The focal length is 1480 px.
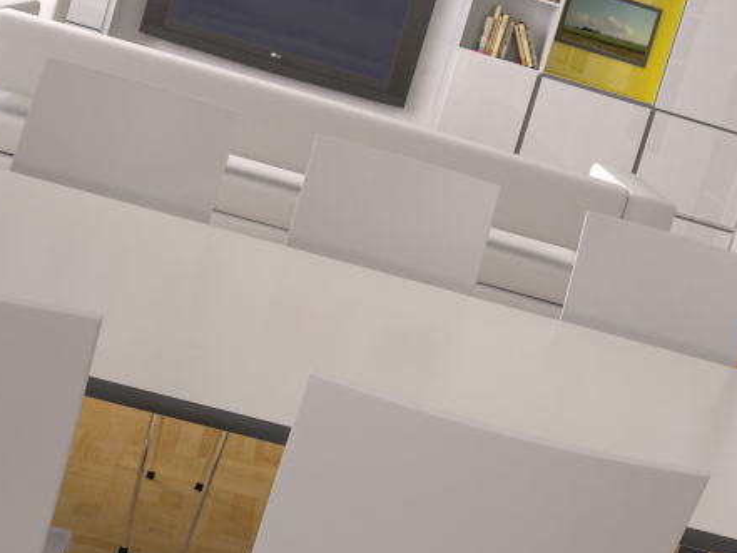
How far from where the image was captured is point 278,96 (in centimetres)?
511

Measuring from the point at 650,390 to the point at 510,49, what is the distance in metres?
6.47

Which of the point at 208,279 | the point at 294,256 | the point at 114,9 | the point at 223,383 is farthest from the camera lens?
the point at 114,9

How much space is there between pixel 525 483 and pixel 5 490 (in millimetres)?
581

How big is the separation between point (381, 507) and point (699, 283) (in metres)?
2.20

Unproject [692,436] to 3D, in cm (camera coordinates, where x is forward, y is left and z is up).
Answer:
(266, -58, -29)

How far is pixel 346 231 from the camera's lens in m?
3.65

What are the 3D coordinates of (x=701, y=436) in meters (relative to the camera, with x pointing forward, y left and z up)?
(2.68, -0.60, -0.29)

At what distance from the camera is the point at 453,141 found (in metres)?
5.16

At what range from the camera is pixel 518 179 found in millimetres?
5185

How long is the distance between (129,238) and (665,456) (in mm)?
1127

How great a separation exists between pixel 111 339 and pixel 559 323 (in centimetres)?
130

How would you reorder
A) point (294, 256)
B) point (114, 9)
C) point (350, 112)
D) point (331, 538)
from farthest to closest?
point (114, 9), point (350, 112), point (294, 256), point (331, 538)

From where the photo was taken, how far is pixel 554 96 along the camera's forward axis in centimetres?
893

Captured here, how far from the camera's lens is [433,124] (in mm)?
8983

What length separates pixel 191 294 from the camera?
8.71ft

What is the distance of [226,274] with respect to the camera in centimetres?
287

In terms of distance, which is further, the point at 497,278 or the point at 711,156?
the point at 711,156

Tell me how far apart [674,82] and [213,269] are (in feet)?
21.4

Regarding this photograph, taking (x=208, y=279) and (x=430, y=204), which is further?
(x=430, y=204)

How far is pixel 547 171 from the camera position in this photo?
5187 millimetres

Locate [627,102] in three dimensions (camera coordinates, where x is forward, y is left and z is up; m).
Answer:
(8.95, -1.59, 1.06)
